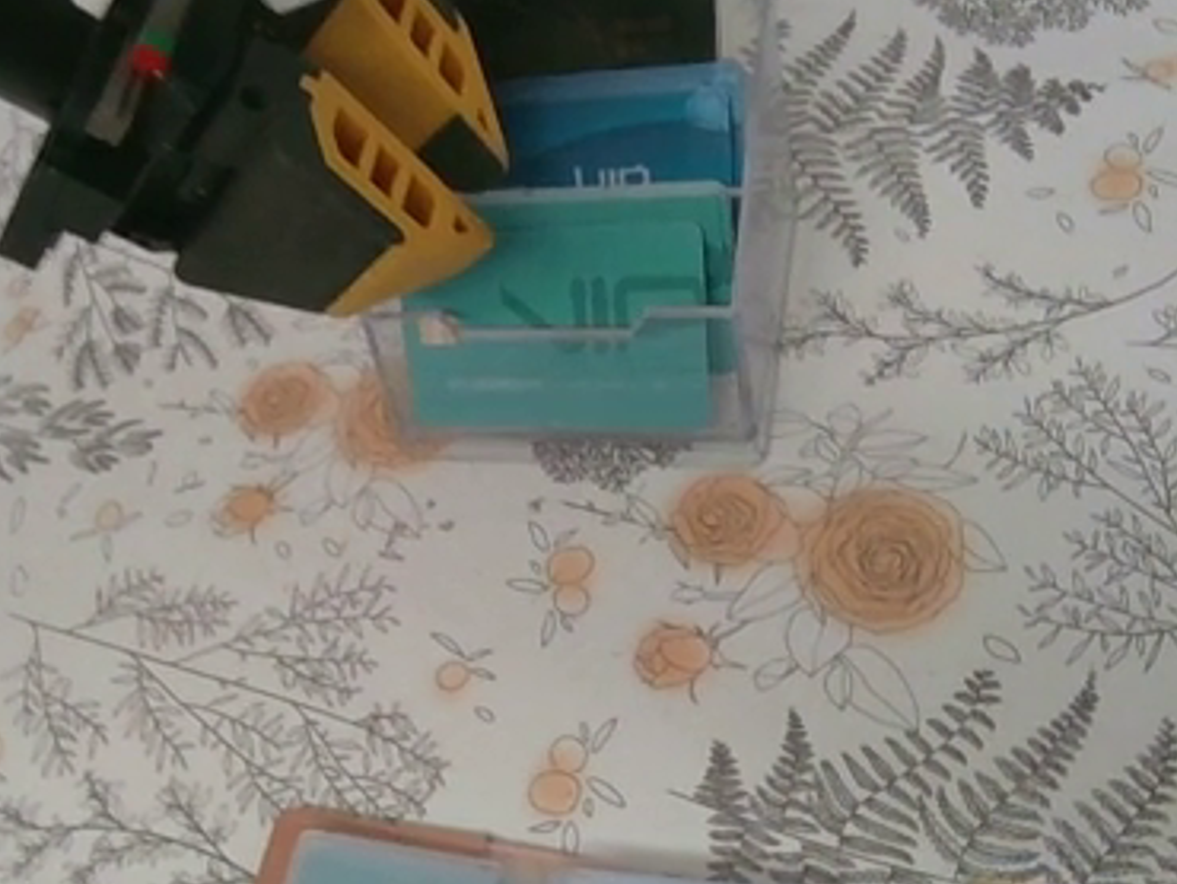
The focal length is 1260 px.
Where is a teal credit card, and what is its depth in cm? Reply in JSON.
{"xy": [586, 262], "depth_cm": 33.0}
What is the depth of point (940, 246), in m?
0.35
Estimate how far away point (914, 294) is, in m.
0.34
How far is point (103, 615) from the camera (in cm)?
37.2
